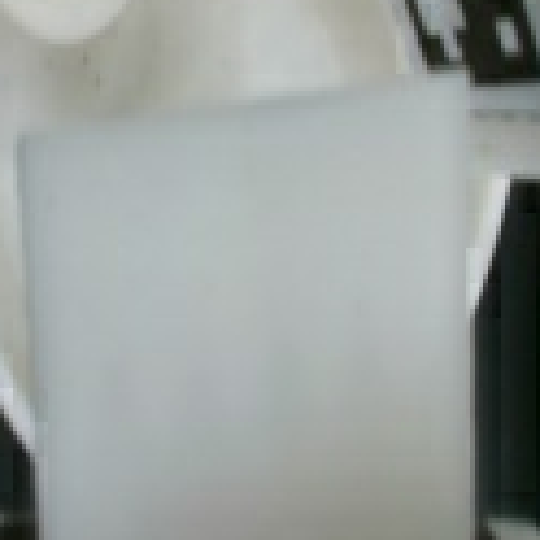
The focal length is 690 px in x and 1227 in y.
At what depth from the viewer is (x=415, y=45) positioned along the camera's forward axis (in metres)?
0.095

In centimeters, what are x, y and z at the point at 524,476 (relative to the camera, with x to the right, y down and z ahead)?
(5.8, 2.6, 16.7)

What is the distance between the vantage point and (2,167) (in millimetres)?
127

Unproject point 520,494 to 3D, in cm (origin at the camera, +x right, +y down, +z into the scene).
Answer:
(5.7, 2.9, 16.7)

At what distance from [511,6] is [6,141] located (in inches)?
3.57

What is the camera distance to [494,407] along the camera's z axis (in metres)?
0.163

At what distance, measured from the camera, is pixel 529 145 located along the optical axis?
0.083m

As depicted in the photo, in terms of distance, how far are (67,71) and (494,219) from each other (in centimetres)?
7.9

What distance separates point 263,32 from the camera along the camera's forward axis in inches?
5.29

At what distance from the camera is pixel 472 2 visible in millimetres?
82

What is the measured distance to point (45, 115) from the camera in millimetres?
128

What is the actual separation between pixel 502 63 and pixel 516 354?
0.291ft

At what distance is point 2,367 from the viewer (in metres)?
0.112

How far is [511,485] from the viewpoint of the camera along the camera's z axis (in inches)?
6.56

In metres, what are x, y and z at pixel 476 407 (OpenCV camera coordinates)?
(0.046, 0.017, 0.163)
